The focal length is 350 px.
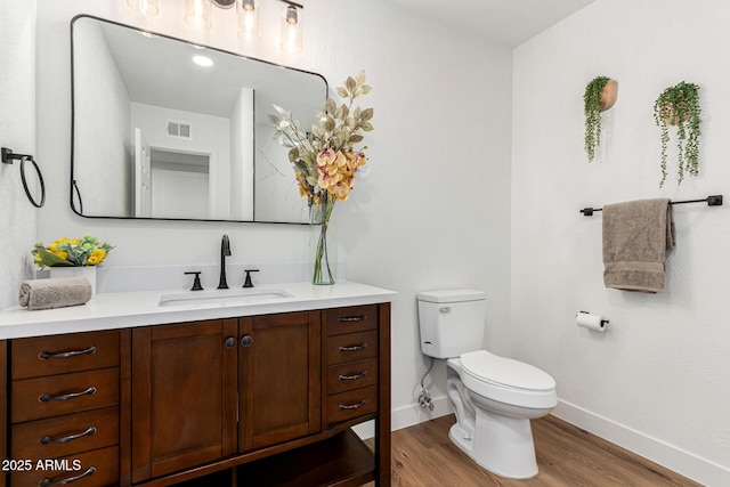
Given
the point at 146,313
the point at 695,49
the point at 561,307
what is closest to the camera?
the point at 146,313

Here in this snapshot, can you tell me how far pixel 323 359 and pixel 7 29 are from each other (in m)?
1.51

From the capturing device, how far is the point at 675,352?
1.71 meters

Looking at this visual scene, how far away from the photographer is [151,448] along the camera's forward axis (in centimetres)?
104

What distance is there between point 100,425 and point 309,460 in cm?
85

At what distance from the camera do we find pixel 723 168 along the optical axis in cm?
157

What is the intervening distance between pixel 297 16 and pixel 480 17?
120 centimetres

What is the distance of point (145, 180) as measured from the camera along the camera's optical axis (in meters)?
1.50

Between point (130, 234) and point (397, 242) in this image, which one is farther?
point (397, 242)

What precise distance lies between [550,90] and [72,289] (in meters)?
2.72

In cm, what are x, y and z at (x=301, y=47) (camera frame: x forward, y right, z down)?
(181, -33, -101)

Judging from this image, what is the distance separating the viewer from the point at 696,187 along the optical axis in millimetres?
1654

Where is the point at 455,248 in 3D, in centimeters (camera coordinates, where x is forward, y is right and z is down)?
(232, 60, 3)

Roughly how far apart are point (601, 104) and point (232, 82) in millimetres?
2018

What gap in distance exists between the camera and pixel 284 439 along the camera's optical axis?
1250 millimetres

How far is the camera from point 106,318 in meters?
0.98

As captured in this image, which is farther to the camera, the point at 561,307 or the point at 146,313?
the point at 561,307

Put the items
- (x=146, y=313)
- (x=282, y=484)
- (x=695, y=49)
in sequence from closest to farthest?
1. (x=146, y=313)
2. (x=282, y=484)
3. (x=695, y=49)

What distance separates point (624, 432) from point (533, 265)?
1053 mm

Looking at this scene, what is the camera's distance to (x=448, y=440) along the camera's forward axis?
1.98 meters

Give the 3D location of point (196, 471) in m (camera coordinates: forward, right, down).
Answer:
(1.11, -0.53, 0.72)

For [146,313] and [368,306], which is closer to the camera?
[146,313]

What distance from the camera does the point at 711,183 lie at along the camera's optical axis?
1.61 meters
